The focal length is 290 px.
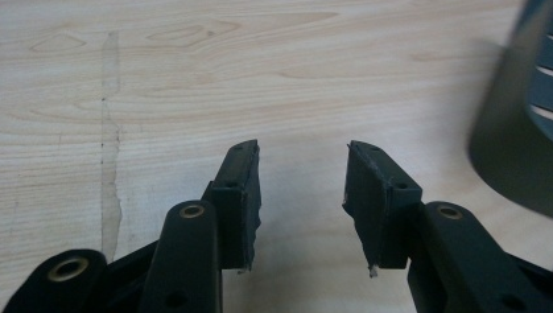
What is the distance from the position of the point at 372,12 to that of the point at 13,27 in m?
0.247

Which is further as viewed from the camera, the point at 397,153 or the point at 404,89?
the point at 404,89

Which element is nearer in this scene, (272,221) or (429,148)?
(272,221)

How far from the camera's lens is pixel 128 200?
135 mm

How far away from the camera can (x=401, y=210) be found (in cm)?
7.5

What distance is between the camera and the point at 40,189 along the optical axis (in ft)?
0.446

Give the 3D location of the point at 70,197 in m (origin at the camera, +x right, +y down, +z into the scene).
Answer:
(-0.097, 0.019, 0.134)

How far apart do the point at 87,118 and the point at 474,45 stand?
0.831 feet

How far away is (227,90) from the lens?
6.67 inches

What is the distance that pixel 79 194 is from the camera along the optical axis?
0.135 metres

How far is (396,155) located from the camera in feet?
0.498

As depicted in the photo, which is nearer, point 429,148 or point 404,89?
point 429,148

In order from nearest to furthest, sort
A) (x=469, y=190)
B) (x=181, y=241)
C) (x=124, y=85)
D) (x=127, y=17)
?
(x=181, y=241)
(x=469, y=190)
(x=124, y=85)
(x=127, y=17)

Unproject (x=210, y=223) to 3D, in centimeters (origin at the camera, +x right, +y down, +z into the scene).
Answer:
(-1.6, 1.6, 6.8)

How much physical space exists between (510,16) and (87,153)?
30.4 centimetres

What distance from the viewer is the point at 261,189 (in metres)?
0.139

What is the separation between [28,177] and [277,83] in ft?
0.451

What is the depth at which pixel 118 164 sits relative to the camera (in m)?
0.144

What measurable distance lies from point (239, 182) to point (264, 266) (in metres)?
0.060

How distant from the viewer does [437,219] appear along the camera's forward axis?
0.068m

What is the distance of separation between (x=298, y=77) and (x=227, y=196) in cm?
12.0

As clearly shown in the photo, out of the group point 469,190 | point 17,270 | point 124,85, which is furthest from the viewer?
point 124,85

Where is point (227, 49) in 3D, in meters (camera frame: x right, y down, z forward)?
(-0.032, -0.070, 0.187)
